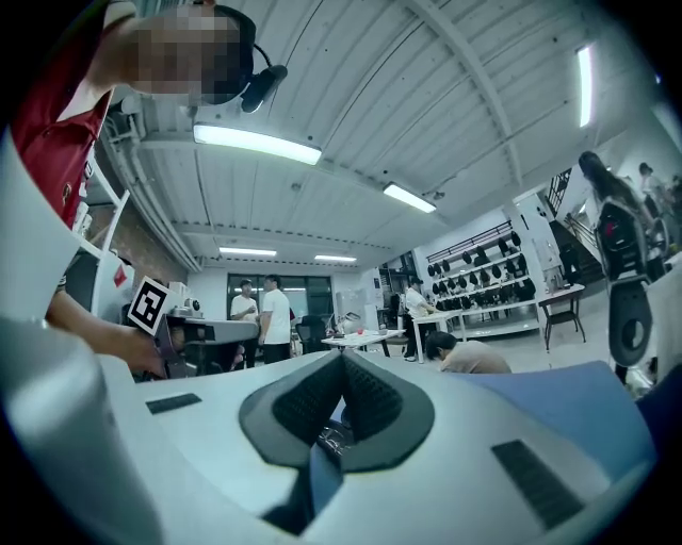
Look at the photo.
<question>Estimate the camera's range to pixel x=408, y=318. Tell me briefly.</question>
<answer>Around 286 centimeters.</answer>
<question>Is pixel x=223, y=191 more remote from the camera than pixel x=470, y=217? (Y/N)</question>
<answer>N</answer>
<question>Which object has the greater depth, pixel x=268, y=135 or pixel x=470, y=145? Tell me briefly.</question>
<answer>Pixel x=470, y=145 lies farther out.</answer>
